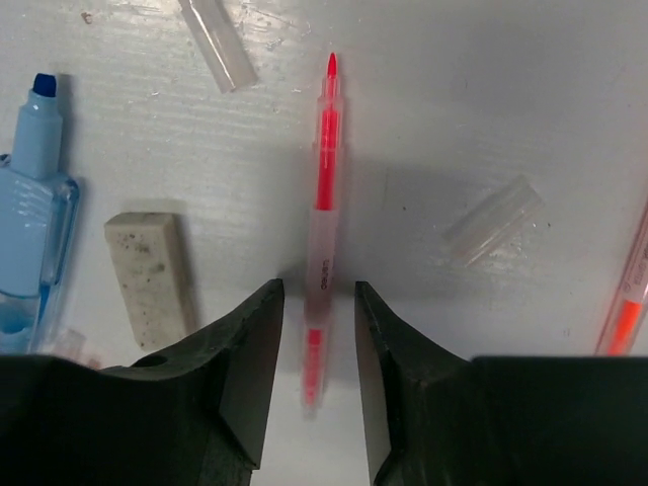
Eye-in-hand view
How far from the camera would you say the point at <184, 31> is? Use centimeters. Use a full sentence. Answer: The depth of the point at <184, 31> is 11.2 centimeters.
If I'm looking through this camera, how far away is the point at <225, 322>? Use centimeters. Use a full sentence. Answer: Relative to the camera, the point at <225, 322> sits at a depth of 10.1 centimeters.
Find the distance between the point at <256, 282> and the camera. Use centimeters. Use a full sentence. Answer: The camera sees the point at <256, 282> at a depth of 14.9 centimeters.
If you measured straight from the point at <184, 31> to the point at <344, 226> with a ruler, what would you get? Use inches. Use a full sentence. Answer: As the crow flies, the point at <184, 31> to the point at <344, 226> is 3.0 inches.
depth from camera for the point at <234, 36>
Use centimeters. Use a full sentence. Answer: Measured from the camera, the point at <234, 36> is 11.2 centimeters away.
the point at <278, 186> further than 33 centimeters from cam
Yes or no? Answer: no
